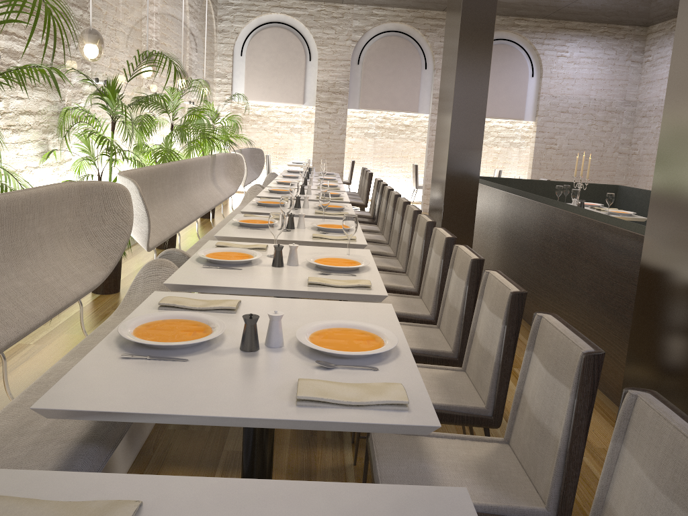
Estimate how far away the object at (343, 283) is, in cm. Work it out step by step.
Edge pixels: (307, 280), (371, 284)
True size ≈ 28.2 cm
Size in the image = √((371 − 307)² + (284 − 280)²) = 64 px
Focal length ≈ 600 px
Distance from the camera = focal length × true size ÷ size in the image = 600 × 28.2 ÷ 64 = 264.4 cm
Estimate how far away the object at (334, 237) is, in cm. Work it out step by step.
Edge pixels: (312, 235), (356, 239)
True size ≈ 28.4 cm
Size in the image = √((356 − 312)² + (239 − 235)²) = 44 px
Distance from the camera = focal length × true size ÷ size in the image = 600 × 28.4 ÷ 44 = 387.3 cm
